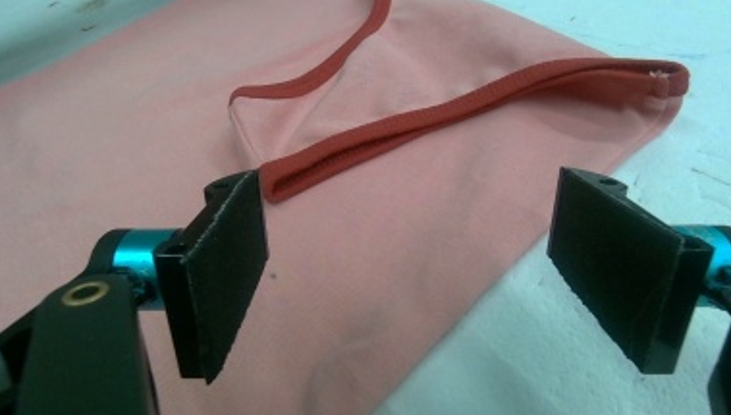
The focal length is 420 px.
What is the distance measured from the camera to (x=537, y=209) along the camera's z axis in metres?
0.139

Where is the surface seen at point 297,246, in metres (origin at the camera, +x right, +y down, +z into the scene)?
(-0.023, 0.013, 0.141)

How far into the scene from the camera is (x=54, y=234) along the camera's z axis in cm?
17.0

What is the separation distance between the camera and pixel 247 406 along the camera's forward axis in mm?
110

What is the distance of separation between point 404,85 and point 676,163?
109mm

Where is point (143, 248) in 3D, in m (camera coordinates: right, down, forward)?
(-0.038, 0.007, 0.071)

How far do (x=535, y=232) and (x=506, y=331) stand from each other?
0.035 meters

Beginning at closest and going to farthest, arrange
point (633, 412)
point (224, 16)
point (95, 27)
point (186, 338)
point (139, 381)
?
1. point (139, 381)
2. point (186, 338)
3. point (633, 412)
4. point (224, 16)
5. point (95, 27)

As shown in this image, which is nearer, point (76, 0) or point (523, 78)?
point (523, 78)

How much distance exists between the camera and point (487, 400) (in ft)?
0.353

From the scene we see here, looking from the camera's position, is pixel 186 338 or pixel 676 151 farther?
pixel 676 151

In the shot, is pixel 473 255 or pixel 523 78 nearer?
pixel 473 255

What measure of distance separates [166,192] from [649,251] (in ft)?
0.552

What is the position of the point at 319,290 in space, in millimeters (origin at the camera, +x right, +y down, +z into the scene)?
(-14, 25, 128)

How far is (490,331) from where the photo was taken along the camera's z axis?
119 millimetres

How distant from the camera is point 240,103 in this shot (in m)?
0.193

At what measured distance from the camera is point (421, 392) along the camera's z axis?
0.365ft

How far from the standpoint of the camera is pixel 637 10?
20.9cm

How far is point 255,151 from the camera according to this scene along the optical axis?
6.95 inches

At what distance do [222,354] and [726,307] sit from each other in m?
0.083

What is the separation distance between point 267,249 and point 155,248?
3.6 cm

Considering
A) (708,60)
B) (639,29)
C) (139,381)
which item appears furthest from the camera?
(639,29)
